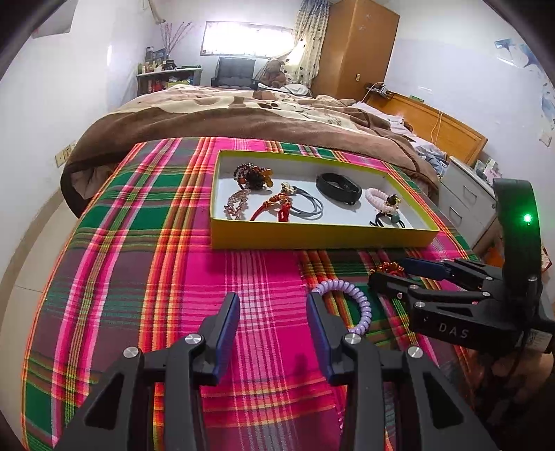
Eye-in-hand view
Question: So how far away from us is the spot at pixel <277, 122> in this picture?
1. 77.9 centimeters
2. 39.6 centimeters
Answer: 1

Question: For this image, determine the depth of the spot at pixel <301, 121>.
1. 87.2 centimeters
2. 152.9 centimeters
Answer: 1

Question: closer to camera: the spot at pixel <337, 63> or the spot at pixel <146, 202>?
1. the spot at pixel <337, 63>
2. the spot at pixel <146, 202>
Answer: 2

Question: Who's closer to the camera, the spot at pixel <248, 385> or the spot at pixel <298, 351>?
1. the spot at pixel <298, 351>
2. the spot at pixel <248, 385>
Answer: 2

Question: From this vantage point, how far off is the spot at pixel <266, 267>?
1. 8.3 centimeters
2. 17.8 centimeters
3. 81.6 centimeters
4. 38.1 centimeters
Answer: 2

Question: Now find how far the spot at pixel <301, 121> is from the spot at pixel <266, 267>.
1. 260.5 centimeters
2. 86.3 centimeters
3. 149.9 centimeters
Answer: 2

